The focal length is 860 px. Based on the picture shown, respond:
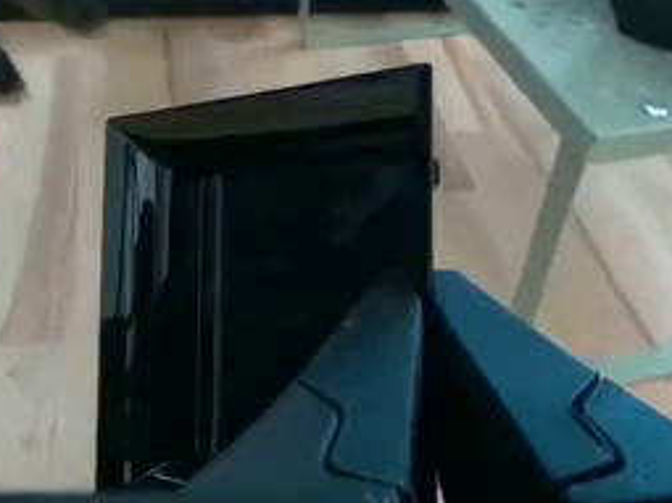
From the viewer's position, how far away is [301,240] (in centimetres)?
12.7

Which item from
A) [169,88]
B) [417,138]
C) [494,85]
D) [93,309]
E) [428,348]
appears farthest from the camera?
[494,85]

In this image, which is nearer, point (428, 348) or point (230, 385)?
point (428, 348)

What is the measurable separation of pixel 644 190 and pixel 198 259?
0.42 metres

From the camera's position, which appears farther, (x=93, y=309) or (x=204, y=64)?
(x=204, y=64)

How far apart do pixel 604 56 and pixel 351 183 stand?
0.729 feet

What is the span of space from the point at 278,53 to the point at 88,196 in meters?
0.18

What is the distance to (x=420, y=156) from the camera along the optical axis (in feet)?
0.37

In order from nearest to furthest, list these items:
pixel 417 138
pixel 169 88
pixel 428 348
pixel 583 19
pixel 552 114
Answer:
pixel 428 348
pixel 417 138
pixel 552 114
pixel 583 19
pixel 169 88

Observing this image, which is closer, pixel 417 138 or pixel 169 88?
pixel 417 138

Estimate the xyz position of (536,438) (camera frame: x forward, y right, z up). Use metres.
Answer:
(0.066, 0.015, -0.014)

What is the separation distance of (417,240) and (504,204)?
37.7 centimetres

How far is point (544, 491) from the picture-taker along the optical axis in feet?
0.21

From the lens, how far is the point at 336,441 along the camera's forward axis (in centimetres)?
6.5

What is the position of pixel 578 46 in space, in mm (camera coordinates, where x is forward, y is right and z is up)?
(315, 92, 78)

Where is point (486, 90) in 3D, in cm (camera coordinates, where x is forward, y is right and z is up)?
(56.4, 10.1, 10.8)

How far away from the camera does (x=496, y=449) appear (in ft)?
0.24

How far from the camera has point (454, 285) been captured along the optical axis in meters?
0.10

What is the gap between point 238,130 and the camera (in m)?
0.13

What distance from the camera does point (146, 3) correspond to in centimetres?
58.5

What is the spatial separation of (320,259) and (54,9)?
0.06m

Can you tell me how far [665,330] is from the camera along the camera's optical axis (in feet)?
1.39
